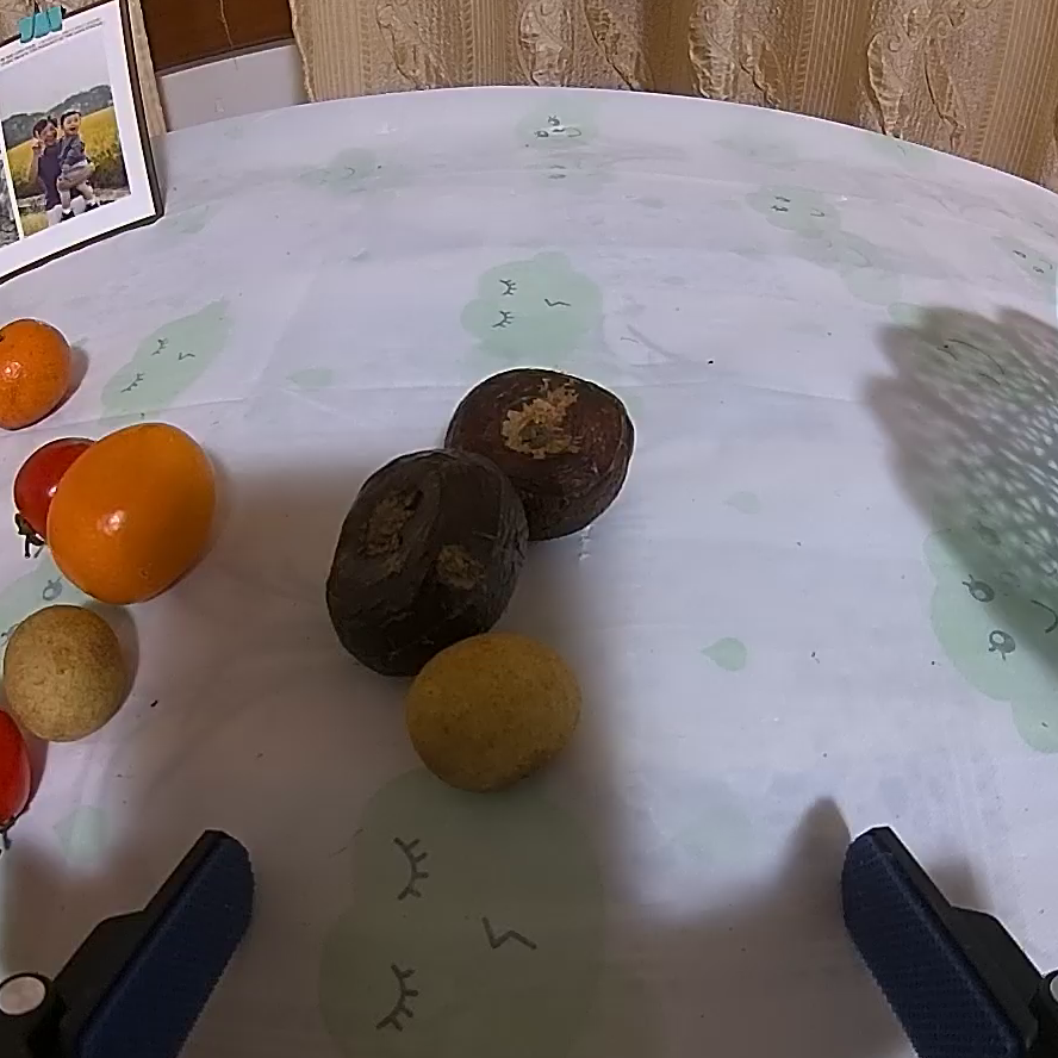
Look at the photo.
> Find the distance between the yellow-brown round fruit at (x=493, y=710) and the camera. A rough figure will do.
11 cm
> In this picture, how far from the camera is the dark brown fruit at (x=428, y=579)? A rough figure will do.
12 cm
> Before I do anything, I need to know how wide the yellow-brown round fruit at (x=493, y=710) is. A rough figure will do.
3 cm
